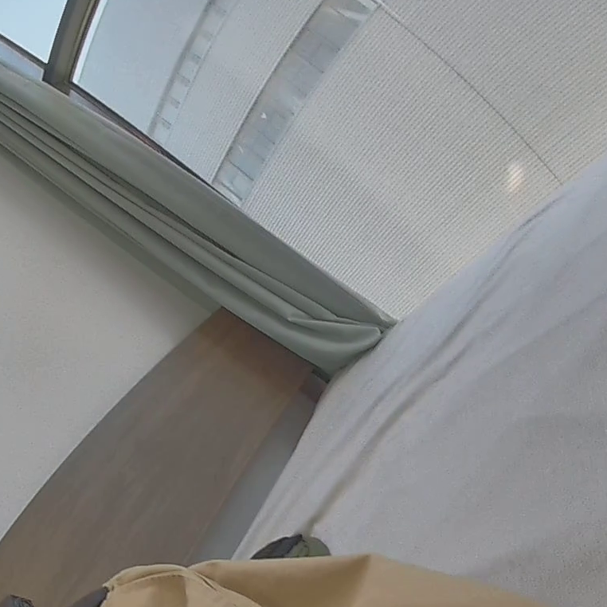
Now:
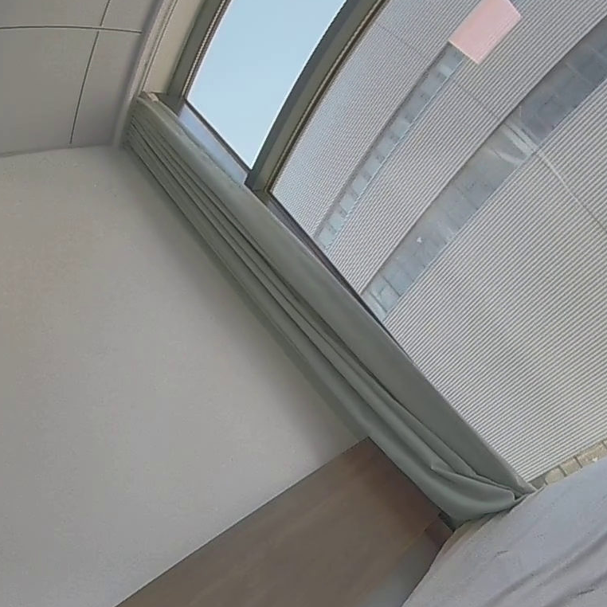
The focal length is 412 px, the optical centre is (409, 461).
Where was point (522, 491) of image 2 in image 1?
[386, 324]
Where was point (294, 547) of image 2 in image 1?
[164, 432]
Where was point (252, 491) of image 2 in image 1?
[109, 388]
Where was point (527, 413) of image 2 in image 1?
[378, 244]
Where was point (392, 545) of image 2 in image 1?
[267, 409]
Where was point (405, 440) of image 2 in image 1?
[257, 299]
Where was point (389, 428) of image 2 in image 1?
[239, 290]
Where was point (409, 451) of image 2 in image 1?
[263, 308]
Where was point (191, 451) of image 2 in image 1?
[36, 365]
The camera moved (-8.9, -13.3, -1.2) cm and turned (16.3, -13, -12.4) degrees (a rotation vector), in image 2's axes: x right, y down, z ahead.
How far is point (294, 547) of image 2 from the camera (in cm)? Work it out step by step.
Same point in image 1: (164, 432)
Lens distortion: too large to triangulate
Estimated depth: about 114.5 cm
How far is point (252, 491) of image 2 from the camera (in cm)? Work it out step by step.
Same point in image 1: (109, 388)
Lens distortion: too large to triangulate
Estimated depth: about 119.1 cm
